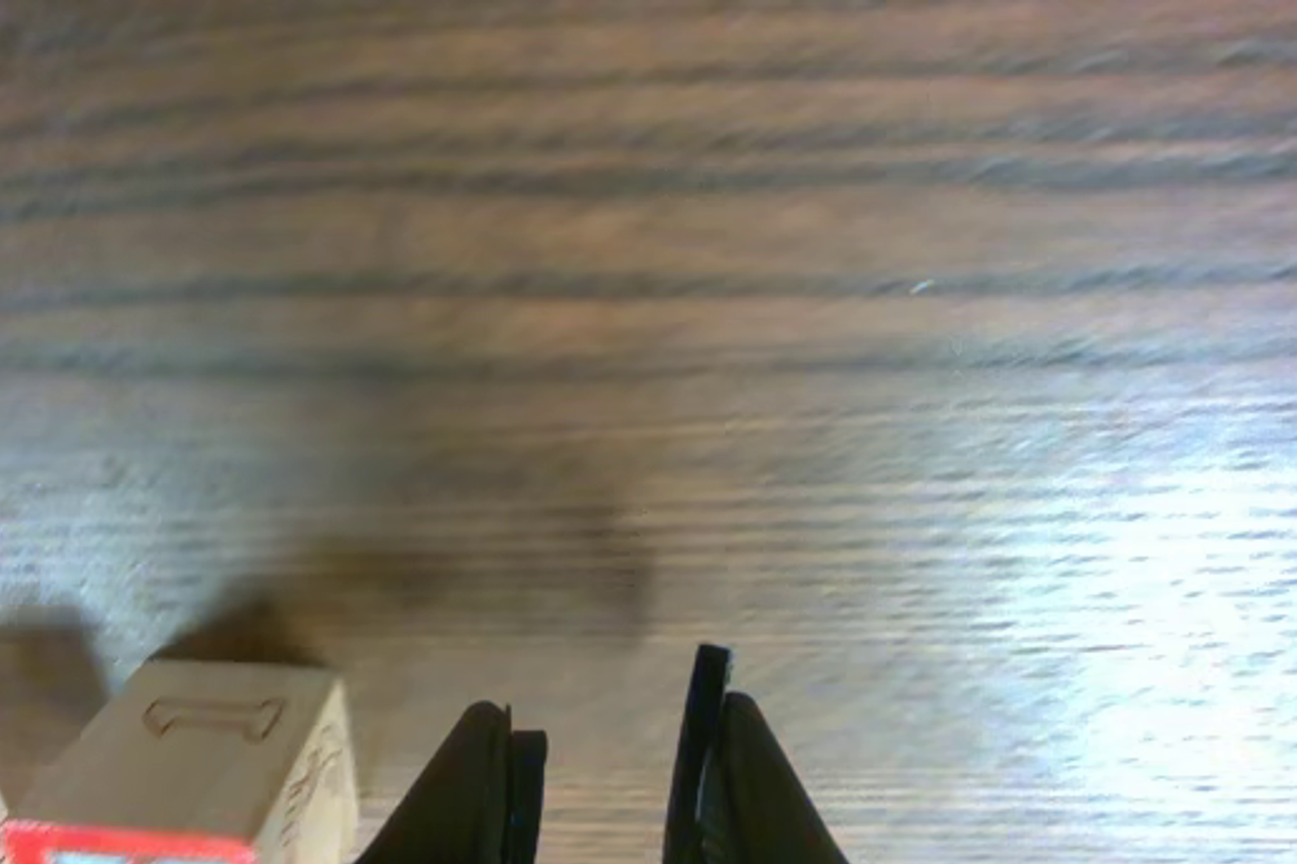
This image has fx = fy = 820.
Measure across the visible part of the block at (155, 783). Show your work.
Physical size ≈ 4.0 cm
Endpoints: (39, 783), (353, 783)
Size in pixels = 353 - 39 = 314 px
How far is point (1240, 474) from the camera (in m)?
0.095
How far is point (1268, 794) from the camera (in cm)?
11.2
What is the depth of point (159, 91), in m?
0.088
